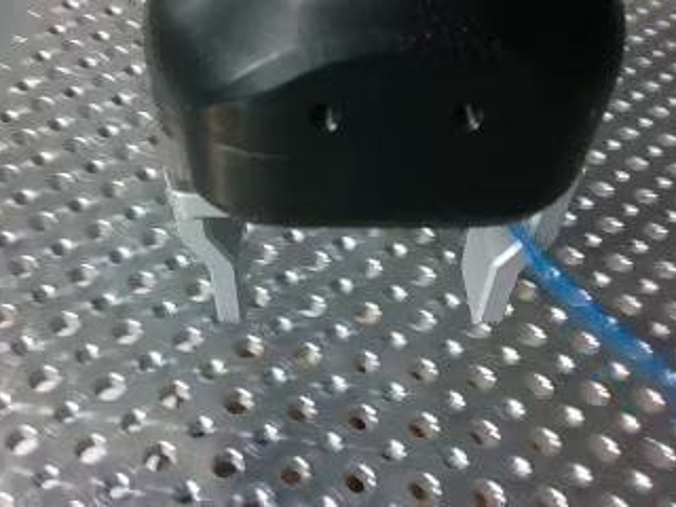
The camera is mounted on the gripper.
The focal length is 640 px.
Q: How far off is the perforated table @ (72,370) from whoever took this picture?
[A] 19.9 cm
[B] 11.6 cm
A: A
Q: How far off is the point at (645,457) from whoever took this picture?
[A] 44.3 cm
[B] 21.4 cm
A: B
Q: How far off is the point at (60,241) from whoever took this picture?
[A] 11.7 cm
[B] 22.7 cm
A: B
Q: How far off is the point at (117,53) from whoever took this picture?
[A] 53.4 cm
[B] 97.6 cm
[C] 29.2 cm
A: C
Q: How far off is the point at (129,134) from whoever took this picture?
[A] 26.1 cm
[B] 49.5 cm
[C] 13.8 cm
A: A
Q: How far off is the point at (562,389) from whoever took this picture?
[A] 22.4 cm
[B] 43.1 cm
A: A
